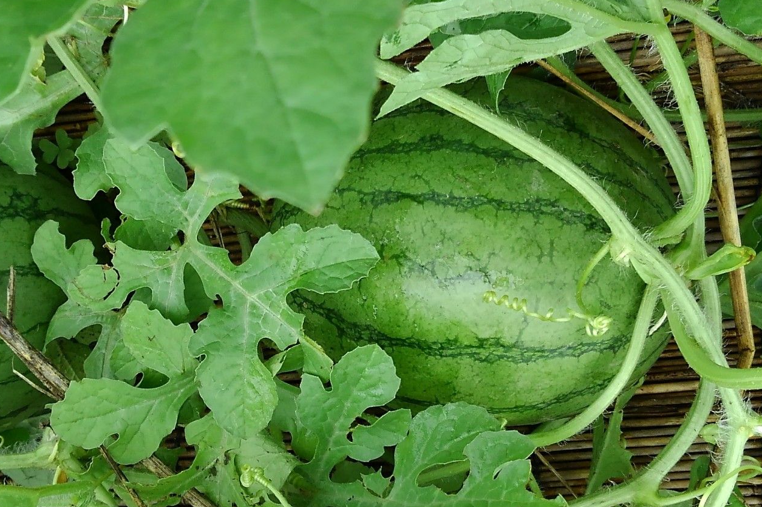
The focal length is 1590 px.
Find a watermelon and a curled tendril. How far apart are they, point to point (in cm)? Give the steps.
Watermelon: at (491, 255), depth ≈ 78.1 cm
Curled tendril: at (549, 315), depth ≈ 78.5 cm
Offset across the image ≈ 4.2 cm
Depth offset = 78.5 − 78.1 = 0.4 cm
Distance = √(offset across the image² + depth offset²) = √(4.2² + 0.4²) = 4.2 cm
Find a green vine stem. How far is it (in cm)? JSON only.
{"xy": [674, 77], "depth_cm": 71.2}
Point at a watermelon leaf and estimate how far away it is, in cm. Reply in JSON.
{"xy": [245, 6], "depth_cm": 53.2}
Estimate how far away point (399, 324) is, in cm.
80.1
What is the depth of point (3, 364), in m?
0.856
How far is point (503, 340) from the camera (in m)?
0.792
